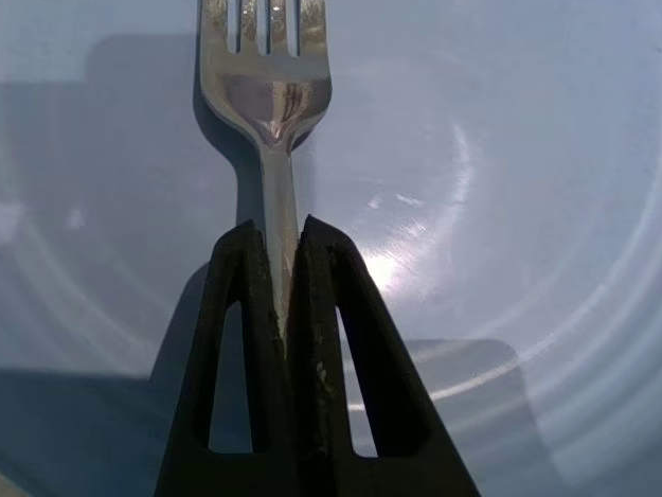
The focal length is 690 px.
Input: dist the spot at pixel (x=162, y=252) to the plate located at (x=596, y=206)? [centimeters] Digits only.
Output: 9.4
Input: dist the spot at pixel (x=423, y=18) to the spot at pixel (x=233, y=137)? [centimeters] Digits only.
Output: 5.0
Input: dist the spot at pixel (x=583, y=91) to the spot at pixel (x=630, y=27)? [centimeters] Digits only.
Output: 1.8
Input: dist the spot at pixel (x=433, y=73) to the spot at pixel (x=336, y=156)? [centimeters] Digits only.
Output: 2.9
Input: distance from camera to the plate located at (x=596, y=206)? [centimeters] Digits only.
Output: 15.9
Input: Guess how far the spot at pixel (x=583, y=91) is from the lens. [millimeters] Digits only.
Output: 162
